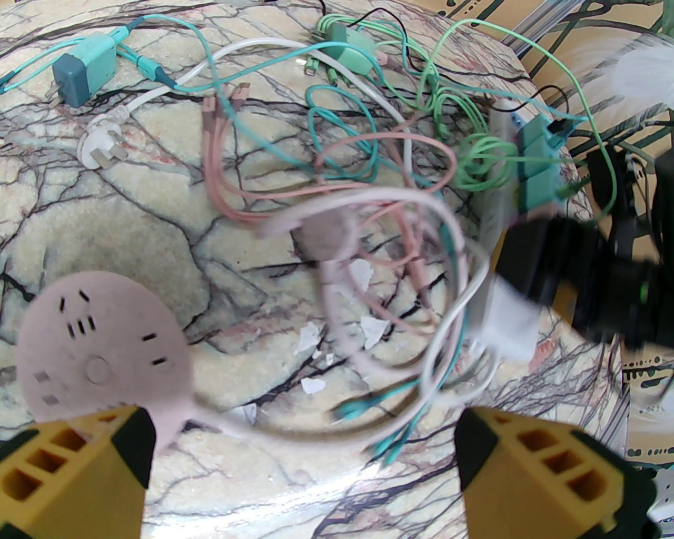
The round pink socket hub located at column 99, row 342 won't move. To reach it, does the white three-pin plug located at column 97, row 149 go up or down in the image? down
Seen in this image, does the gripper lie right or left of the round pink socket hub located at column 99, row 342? right
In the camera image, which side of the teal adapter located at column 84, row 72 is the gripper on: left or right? right
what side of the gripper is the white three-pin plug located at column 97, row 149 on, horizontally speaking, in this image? left
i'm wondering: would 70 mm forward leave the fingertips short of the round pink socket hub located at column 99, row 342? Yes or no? no
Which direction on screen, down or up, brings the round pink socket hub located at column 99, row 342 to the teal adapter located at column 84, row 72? up
